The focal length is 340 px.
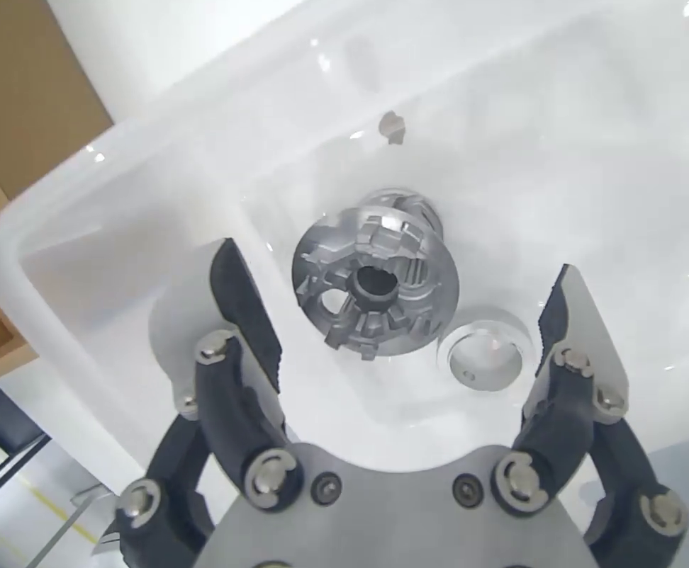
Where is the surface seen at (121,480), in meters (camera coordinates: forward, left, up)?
(0.357, 0.220, -0.194)

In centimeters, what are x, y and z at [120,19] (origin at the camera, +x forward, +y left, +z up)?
(14.5, 10.2, 11.9)

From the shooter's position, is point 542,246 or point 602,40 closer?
point 602,40

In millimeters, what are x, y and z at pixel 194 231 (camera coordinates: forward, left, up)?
(190, 82, 28)

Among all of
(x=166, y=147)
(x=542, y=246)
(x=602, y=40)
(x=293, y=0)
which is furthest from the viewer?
(x=166, y=147)

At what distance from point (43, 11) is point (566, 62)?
0.223m

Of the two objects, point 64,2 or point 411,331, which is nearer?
point 411,331

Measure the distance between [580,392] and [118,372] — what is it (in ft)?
0.959

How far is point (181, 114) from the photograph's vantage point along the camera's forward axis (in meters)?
0.160

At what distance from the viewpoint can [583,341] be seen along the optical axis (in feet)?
0.286

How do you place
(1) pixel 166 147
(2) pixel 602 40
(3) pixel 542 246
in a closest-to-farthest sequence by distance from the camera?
(2) pixel 602 40 → (3) pixel 542 246 → (1) pixel 166 147

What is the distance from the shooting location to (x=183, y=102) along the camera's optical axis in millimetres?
157

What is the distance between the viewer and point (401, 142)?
14.1 cm

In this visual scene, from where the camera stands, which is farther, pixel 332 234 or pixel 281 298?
pixel 281 298

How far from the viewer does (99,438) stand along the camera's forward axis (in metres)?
0.331

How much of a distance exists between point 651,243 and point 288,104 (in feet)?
0.565

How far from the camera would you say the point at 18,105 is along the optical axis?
4.97 inches

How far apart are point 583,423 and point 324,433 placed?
0.658 ft

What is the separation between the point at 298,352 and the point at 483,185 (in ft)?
0.465

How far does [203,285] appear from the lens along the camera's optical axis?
0.098 m

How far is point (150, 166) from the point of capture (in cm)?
17.7

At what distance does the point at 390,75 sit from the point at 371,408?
7.37 inches

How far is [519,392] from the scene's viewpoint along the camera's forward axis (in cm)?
18.6
